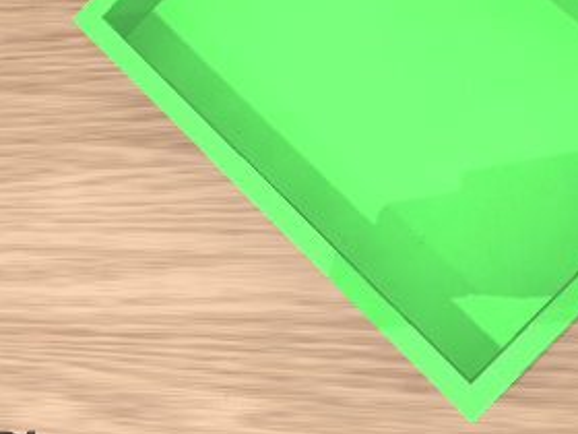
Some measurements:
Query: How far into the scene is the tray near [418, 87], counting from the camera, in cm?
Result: Approx. 25.0 centimetres.
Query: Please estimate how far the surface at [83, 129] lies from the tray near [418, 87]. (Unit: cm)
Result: Approx. 11.0 centimetres.
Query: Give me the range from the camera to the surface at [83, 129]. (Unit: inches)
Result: Approx. 10.8 inches.
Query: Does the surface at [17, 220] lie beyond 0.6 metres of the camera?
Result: No.
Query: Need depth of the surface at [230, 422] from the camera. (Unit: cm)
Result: Approx. 25.2 centimetres.
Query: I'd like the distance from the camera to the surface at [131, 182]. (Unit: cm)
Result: Approx. 26.9 centimetres.
